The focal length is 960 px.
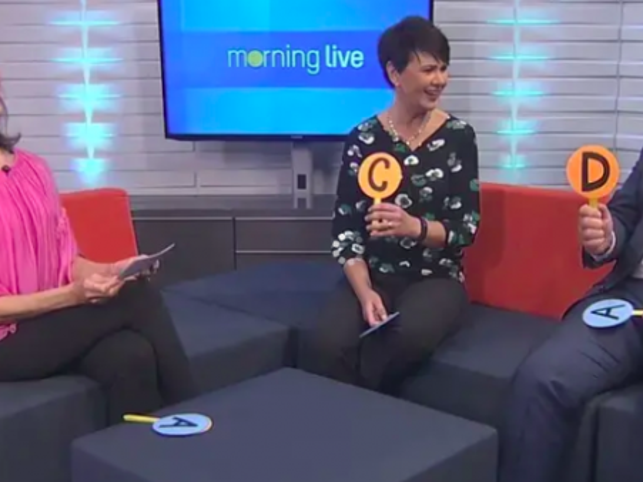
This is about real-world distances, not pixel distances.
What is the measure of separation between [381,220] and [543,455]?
2.30 ft

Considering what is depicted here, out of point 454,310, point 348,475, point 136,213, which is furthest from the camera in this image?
point 136,213

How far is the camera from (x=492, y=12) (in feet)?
11.5

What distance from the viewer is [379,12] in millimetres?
3356

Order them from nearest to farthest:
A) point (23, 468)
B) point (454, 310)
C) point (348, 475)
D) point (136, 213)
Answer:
point (348, 475) < point (23, 468) < point (454, 310) < point (136, 213)

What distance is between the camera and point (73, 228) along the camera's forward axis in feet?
9.51

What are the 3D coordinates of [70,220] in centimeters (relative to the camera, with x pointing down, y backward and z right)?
(-6, -289, -75)

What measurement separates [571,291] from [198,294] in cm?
117

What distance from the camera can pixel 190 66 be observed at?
11.3 ft

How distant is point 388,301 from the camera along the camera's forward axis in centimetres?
261

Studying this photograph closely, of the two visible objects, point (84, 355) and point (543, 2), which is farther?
point (543, 2)

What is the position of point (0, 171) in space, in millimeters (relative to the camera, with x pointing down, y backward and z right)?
(-162, -2262, -753)

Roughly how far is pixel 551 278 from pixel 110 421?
133cm

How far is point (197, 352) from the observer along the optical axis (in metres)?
2.53

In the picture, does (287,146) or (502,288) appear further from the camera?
(287,146)

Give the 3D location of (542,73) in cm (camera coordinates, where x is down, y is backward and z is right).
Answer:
(-62, -352, 82)

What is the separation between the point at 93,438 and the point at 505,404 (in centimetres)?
99

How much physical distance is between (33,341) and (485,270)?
140cm

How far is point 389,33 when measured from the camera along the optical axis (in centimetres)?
264

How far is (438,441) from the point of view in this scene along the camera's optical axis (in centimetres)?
191

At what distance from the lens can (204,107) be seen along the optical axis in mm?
3462

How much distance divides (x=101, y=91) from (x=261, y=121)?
2.23 feet

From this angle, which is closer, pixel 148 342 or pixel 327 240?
pixel 148 342
